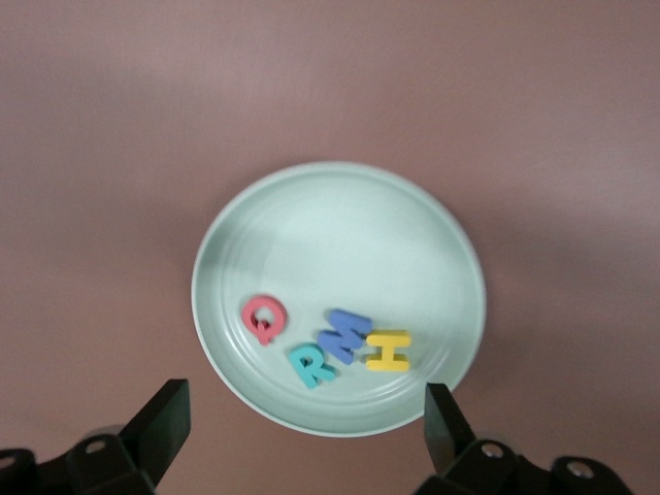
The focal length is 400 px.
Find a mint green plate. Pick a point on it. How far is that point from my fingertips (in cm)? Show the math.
Where the fingertips would meet: at (308, 403), depth ≈ 16.4 cm
Mint green plate: at (340, 206), depth ≈ 27.4 cm
Forward = object depth - fingertip depth = 27.4 - 16.4 = 11.0 cm
Right of the fingertips ≈ 1.5 cm
Down from the fingertips ≈ -9.3 cm
Total distance = √(forward² + right² + down²) = √(11.0² + 1.5² + (-9.3)²) = 14.5 cm
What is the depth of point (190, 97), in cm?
27.1
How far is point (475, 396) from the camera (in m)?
0.30
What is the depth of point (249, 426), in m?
0.34
